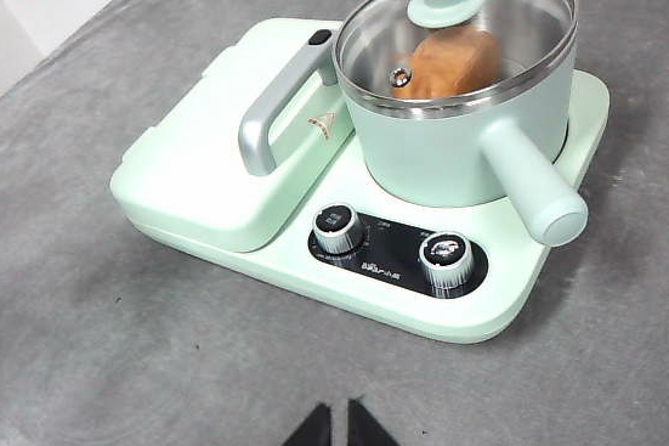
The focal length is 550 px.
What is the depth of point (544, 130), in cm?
35.0
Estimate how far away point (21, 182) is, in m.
0.663
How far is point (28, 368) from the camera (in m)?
0.484
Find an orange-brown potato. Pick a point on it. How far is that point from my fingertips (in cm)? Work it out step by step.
Where the fingertips would meet: pixel (340, 421), depth ≈ 12.3 cm
Orange-brown potato: pixel (454, 61), depth ≈ 35.1 cm
Forward = object depth - fingertip depth = 35.1 - 12.3 = 22.8 cm
Right of the fingertips ≈ 7.4 cm
Down from the fingertips ≈ -17.6 cm
Total distance = sqrt(forward^2 + right^2 + down^2) = sqrt(22.8^2 + 7.4^2 + (-17.6)^2) = 29.7 cm
